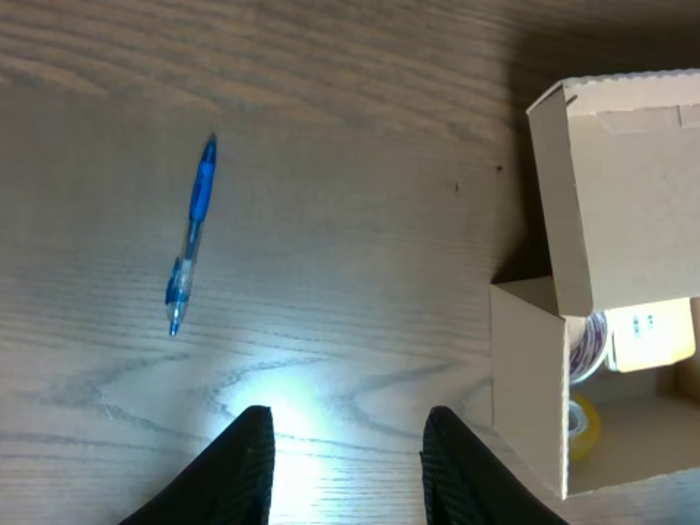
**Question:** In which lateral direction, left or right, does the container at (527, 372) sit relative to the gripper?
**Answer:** right

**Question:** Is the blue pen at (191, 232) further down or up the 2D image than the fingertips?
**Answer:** up

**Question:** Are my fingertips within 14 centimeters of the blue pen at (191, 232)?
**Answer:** no

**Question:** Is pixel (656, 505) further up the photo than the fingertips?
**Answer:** no

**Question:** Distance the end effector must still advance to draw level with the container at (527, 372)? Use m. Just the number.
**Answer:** 0.209

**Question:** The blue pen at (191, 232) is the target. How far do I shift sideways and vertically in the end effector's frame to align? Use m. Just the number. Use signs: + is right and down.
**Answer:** (-0.109, 0.057)

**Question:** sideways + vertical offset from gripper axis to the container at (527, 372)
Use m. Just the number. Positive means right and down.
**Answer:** (0.136, 0.155)

